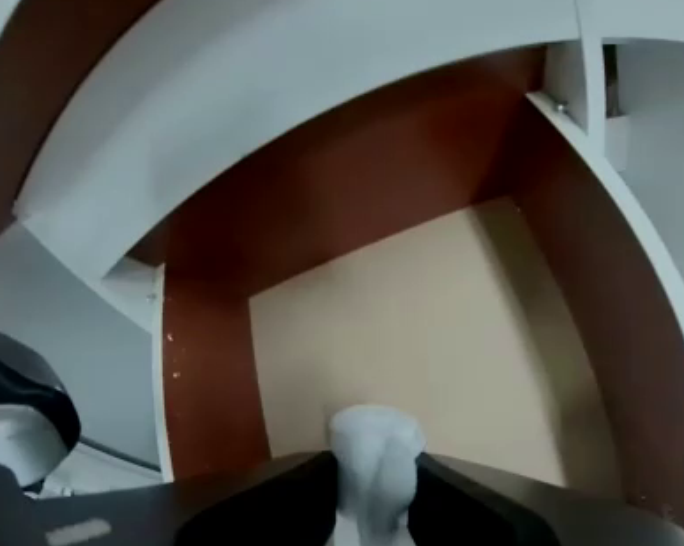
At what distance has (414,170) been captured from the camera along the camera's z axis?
0.181 metres

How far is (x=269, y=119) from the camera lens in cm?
11.9

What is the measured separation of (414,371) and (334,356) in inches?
2.67

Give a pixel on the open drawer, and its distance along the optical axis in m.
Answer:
(414, 310), 0.198 m

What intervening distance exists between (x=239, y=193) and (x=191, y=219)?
0.136ft

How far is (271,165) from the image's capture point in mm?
161

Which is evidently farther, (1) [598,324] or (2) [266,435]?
(2) [266,435]

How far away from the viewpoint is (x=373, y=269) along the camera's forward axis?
0.750 ft

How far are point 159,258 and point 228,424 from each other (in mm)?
145

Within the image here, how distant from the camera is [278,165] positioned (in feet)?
0.533

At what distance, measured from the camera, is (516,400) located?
5.57 inches

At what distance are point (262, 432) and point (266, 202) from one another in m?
0.192

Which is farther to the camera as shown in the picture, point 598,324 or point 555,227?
point 555,227

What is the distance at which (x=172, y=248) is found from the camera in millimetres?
197

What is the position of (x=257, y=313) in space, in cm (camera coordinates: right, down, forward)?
(-8.8, 4.0, 26.9)

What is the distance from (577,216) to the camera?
11.6 centimetres

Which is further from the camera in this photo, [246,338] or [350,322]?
[246,338]

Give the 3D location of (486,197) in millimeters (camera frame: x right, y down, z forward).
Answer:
(119, -68, 206)
